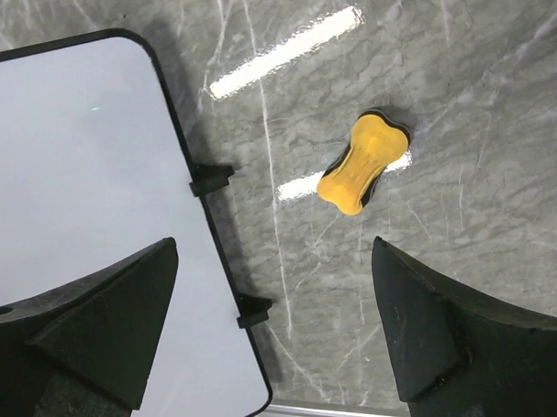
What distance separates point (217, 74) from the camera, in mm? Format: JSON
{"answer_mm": 272}
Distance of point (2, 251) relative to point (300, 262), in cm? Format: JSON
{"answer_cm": 24.1}
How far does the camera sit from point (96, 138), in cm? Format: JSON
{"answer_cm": 27.2}
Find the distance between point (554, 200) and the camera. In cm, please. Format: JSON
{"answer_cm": 21.7}
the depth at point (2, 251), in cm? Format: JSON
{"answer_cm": 28.3}
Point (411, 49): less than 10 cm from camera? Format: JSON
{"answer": false}
